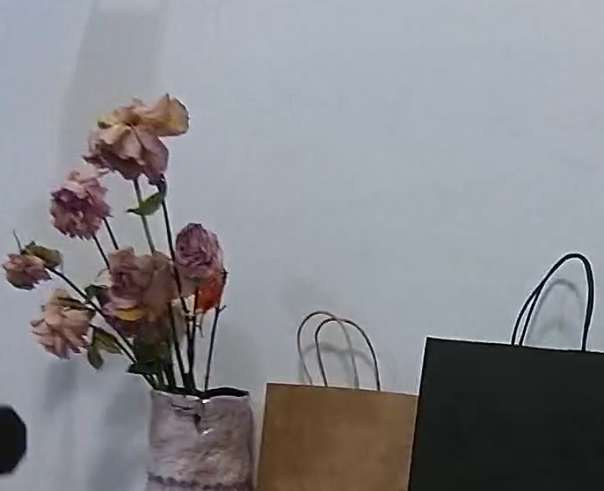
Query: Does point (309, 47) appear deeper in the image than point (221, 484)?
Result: yes
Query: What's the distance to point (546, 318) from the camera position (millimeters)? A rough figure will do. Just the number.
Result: 689
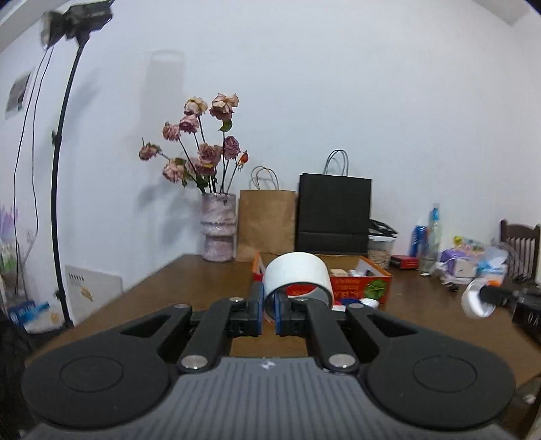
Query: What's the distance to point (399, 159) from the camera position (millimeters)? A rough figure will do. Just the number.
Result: 918
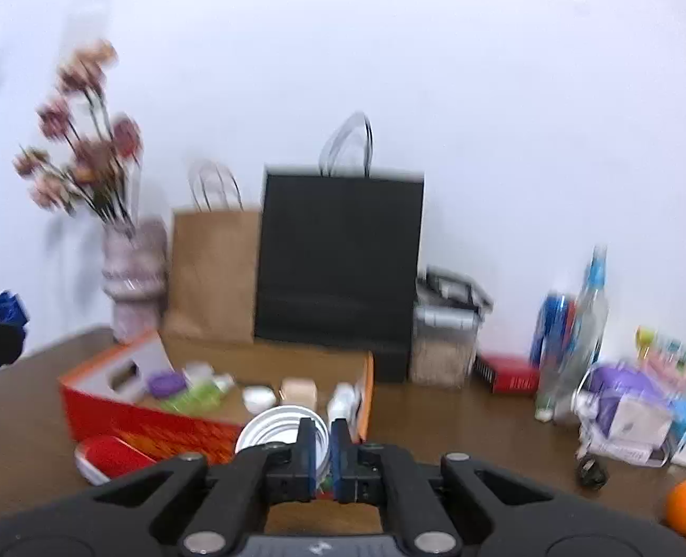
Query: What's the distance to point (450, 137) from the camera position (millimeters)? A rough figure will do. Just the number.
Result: 657
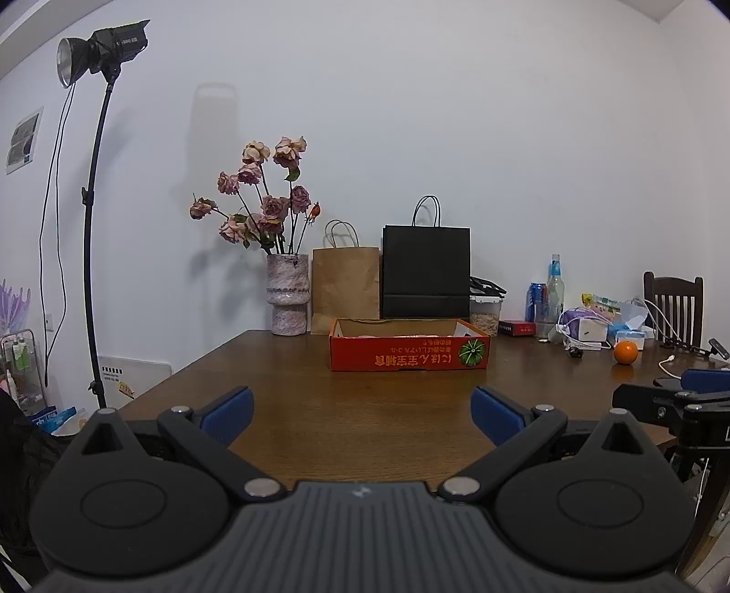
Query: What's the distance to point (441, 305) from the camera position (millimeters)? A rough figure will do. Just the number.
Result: 969
